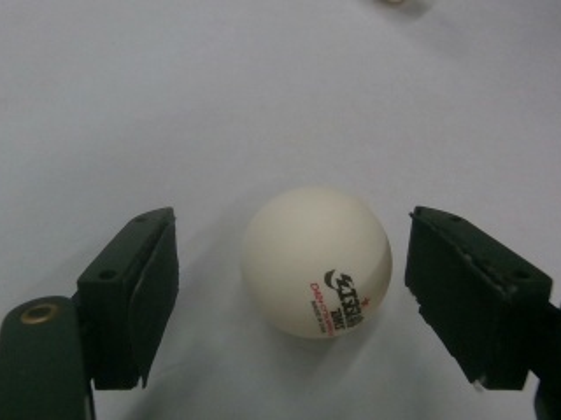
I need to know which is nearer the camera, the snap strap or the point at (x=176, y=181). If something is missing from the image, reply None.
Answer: None
Is there a white ping-pong ball in this image? Yes or no?
Answer: yes
